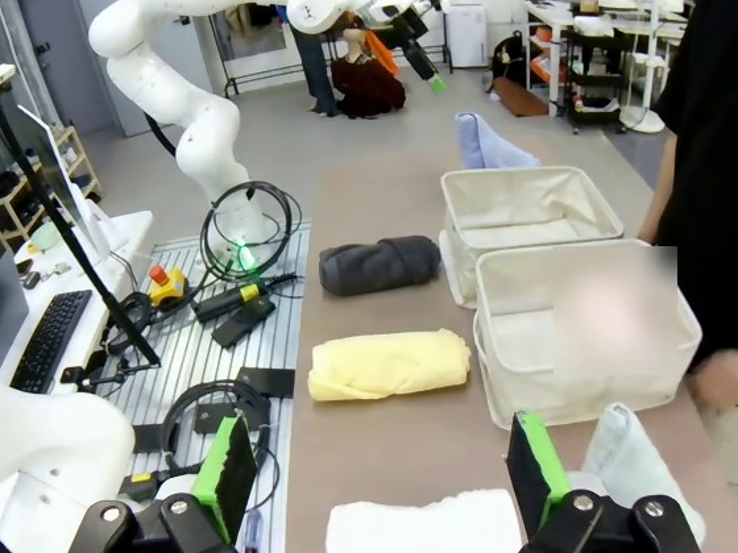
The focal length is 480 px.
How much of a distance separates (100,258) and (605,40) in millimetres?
3022

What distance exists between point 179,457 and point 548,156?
1.076 metres

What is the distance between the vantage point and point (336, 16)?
2.574ft

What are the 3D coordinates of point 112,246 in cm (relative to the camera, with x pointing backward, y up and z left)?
(-121.9, 8.6, 72.7)

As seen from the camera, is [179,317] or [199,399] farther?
[179,317]

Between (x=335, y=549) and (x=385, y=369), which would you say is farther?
(x=385, y=369)

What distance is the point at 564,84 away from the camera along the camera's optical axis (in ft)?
9.634

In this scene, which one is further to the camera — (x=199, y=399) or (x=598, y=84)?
(x=598, y=84)

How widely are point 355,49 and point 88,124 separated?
291.8 centimetres

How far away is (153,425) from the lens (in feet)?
2.793

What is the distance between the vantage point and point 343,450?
2.060ft

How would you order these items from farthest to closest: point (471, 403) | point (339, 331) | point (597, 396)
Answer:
point (339, 331) → point (471, 403) → point (597, 396)

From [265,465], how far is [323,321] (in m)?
0.275

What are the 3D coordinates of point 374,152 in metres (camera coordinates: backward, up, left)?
(-3.096, 0.826, -0.036)

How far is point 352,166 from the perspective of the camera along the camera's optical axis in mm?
1193

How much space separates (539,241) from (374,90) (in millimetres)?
2895

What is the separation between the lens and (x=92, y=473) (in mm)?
406

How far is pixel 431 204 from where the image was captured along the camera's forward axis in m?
1.024

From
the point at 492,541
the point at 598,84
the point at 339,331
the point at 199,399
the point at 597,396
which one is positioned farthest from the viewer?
the point at 598,84

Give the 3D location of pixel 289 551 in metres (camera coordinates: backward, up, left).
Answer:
(-0.528, -0.346, 0.103)

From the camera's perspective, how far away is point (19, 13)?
2916 mm

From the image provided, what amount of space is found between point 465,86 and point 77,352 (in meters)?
3.710

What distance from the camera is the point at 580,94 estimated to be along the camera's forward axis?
2.980m
